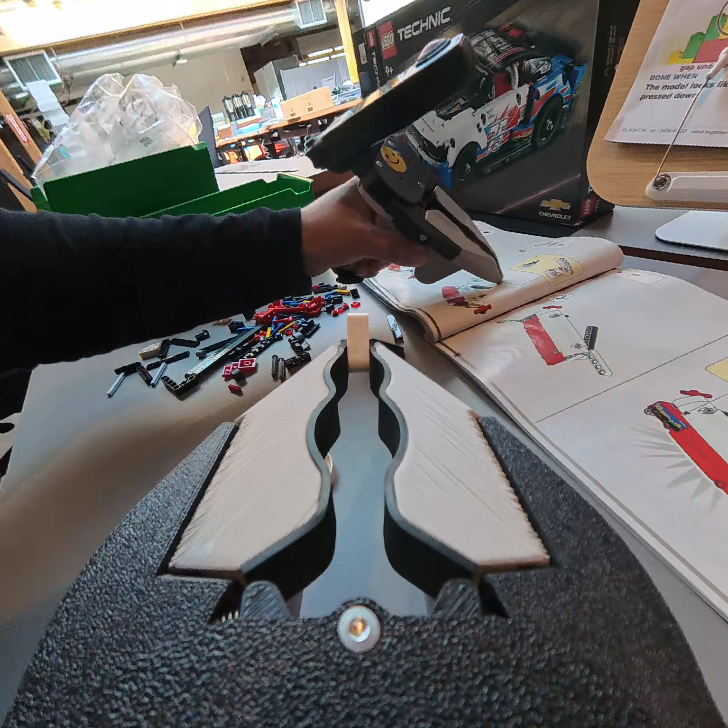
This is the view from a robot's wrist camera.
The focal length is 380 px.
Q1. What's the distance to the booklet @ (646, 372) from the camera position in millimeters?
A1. Roughly 247 mm

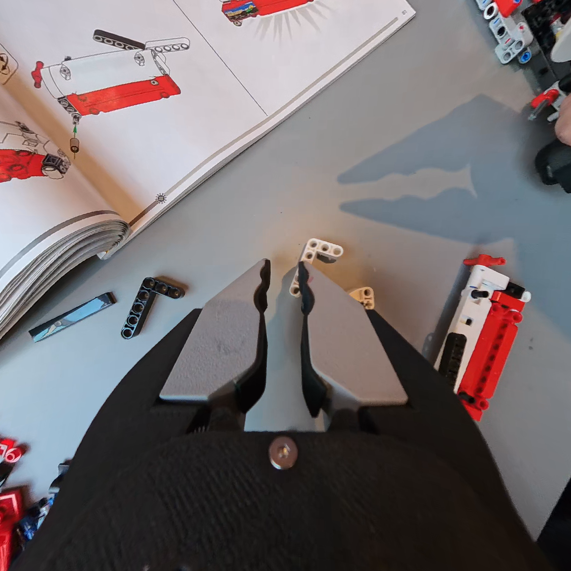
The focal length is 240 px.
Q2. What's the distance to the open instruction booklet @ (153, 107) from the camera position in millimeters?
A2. Roughly 145 mm

